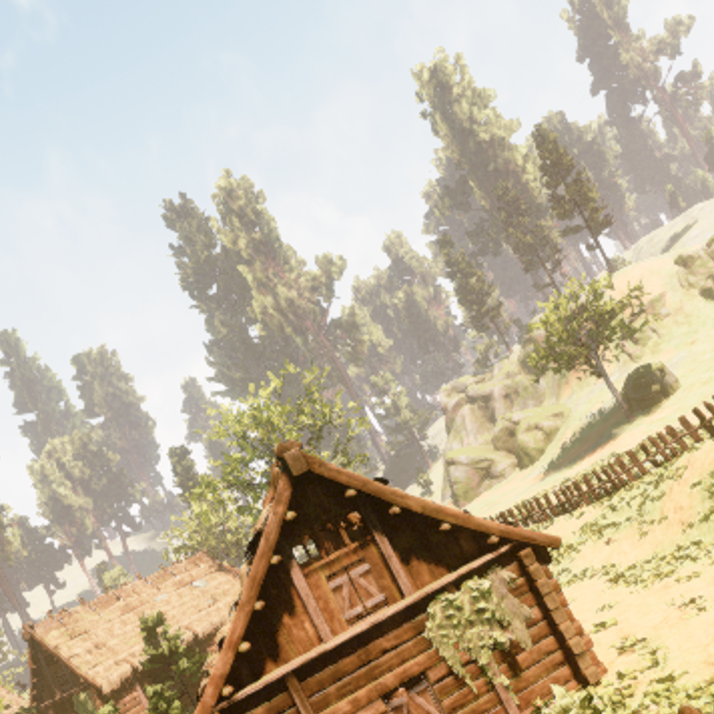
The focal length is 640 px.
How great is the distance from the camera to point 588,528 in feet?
83.5

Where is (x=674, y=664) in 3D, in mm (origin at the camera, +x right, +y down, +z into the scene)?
(6702, 6483, 12430)

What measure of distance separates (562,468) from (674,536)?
74.0 feet

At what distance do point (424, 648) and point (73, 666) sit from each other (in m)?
26.0

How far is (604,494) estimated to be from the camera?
27.3m

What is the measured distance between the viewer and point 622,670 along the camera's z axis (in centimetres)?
1336

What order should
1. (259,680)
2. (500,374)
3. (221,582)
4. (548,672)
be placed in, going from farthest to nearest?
(500,374) > (221,582) > (548,672) > (259,680)

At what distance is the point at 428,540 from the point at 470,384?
62.2 meters

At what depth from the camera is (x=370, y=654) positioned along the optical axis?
13081mm

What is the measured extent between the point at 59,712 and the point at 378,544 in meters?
30.0

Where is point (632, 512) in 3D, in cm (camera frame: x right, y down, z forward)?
(1070, 610, 2387)

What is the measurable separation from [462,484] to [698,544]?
39.8m

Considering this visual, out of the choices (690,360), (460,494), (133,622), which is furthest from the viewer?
(460,494)

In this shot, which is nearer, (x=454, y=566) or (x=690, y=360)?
(x=454, y=566)

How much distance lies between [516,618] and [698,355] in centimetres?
4022

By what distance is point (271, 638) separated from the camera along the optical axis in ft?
43.4

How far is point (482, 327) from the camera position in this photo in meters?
78.2

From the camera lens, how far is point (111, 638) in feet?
111

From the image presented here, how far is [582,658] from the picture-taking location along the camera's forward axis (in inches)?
527

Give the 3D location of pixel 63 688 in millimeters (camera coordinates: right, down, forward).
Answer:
(-16265, 18466, 33408)

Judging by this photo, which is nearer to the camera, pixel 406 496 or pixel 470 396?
pixel 406 496

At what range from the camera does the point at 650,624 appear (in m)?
15.2

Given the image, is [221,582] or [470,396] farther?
[470,396]
